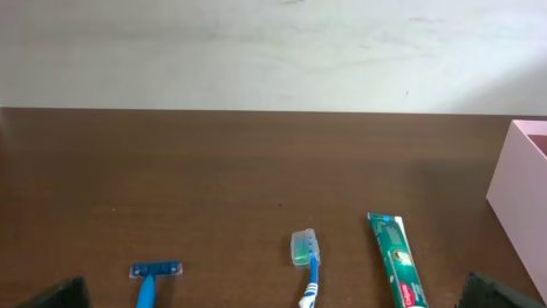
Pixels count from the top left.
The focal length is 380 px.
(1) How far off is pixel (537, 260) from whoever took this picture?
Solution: 12.1 inches
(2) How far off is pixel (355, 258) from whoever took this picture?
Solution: 13.2 inches
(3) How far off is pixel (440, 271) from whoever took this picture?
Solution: 12.5 inches
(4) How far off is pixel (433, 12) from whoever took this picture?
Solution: 21.2 inches
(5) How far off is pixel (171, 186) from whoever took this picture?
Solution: 17.4 inches
